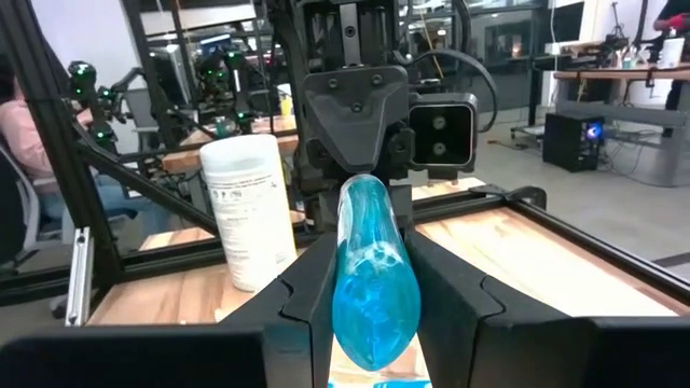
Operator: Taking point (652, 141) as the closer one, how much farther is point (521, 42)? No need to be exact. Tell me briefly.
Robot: Approximately 1.6 m.
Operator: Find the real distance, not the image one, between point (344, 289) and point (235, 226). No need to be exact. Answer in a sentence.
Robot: I'd say 0.4 m.
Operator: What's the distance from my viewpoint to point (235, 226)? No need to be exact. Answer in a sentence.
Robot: I'd estimate 0.5 m.
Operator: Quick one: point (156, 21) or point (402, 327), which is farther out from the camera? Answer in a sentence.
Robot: The farther one is point (156, 21).
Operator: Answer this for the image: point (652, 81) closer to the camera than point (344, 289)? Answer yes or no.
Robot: No.
